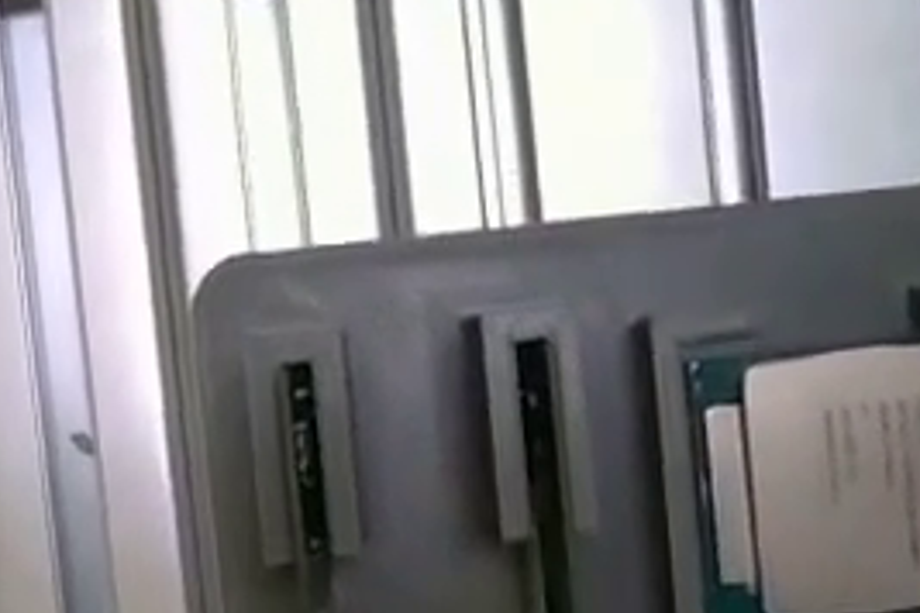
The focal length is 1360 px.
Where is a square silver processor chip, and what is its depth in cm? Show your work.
Location: (863, 439)
Edges: (858, 348), (881, 612)
Apparent size = √((881 − 858)² + (612 − 348)²) = 265 px
Real size ≈ 4.2 cm
Depth = focal length × real size ÷ apparent size = 1360 × 4.2 ÷ 265 = 21.6 cm
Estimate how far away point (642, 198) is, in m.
0.234
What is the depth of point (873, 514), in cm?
21.4
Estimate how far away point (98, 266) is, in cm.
23.9
